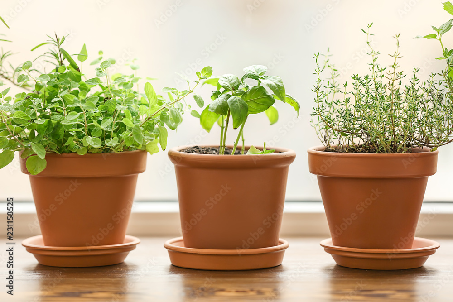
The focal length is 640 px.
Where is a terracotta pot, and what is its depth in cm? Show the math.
Location: (372, 195)
Edge pixels: (320, 192), (422, 198)
Apparent span = sqrt((422 - 320)^2 + (198 - 192)^2) = 102 px
Real span ≈ 11.0 cm
Depth = focal length * real span / apparent span = 640 * 11.0 / 102 = 69.0 cm
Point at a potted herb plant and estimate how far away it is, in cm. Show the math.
Location: (233, 170)
Edge pixels: (222, 248), (249, 66)
Apparent span = sqrt((249 - 222)^2 + (248 - 66)^2) = 184 px
Real span ≈ 20.2 cm
Depth = focal length * real span / apparent span = 640 * 20.2 / 184 = 70.3 cm
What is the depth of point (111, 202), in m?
0.720
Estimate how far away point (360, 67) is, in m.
0.881
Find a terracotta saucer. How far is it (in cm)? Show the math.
Location: (225, 256)
Edge pixels: (169, 255), (282, 257)
Apparent span = sqrt((282 - 169)^2 + (257 - 255)^2) = 113 px
Real span ≈ 12.5 cm
Depth = focal length * real span / apparent span = 640 * 12.5 / 113 = 70.8 cm
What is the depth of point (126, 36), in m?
0.893
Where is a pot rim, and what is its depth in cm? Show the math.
Location: (418, 151)
Edge pixels: (306, 151), (438, 153)
Apparent span = sqrt((438 - 306)^2 + (153 - 151)^2) = 132 px
Real span ≈ 14.4 cm
Depth = focal length * real span / apparent span = 640 * 14.4 / 132 = 69.8 cm
